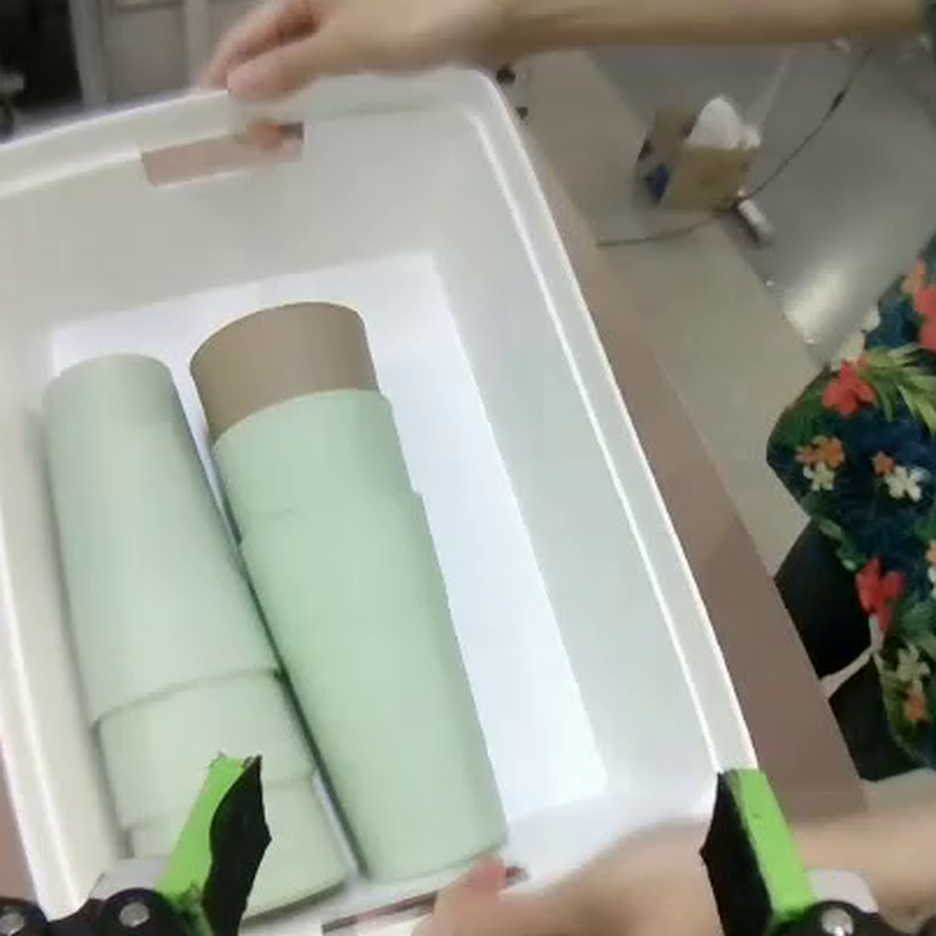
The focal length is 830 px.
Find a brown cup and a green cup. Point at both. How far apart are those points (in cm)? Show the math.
Brown cup: pixel (249, 363), depth ≈ 32.4 cm
Green cup: pixel (347, 579), depth ≈ 30.5 cm
Gap in the image plane ≈ 9.5 cm
Depth gap = 32.4 − 30.5 = 1.9 cm
Straight-line distance = √(gap in the image plane² + depth gap²) = √(9.5² + 1.9²) = 9.7 cm
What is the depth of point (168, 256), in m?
0.393
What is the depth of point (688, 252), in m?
2.174
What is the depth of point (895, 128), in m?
2.862
